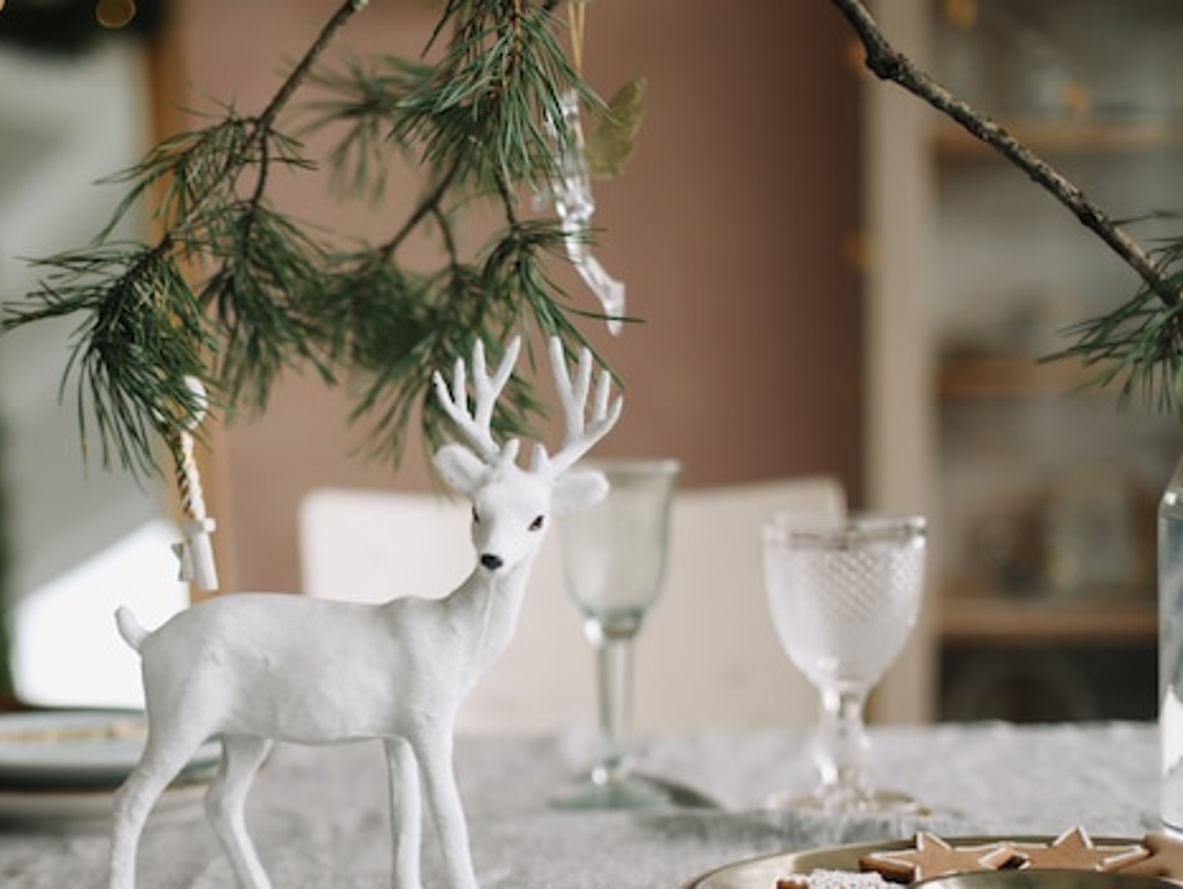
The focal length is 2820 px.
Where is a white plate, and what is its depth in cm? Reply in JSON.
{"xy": [44, 803], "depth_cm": 161.0}
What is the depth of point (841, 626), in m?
1.62
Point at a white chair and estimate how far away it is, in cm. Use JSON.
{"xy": [549, 643], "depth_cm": 235.4}
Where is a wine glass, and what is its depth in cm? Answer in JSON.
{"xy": [618, 613], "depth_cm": 175.4}
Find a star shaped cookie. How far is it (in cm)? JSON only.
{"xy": [938, 859], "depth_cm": 135.0}
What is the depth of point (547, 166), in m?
1.48
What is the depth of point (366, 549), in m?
2.37
